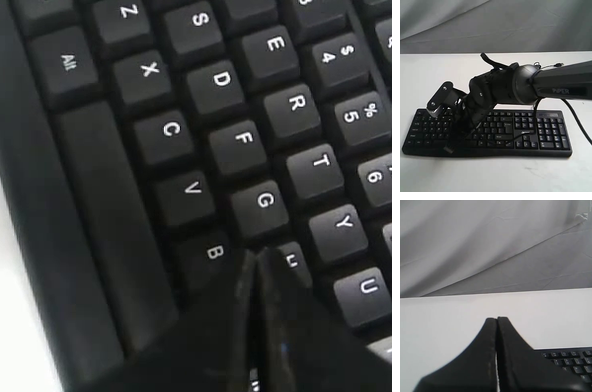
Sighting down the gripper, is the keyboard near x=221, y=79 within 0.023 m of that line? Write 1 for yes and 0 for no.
0
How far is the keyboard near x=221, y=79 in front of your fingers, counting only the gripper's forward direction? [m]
0.043
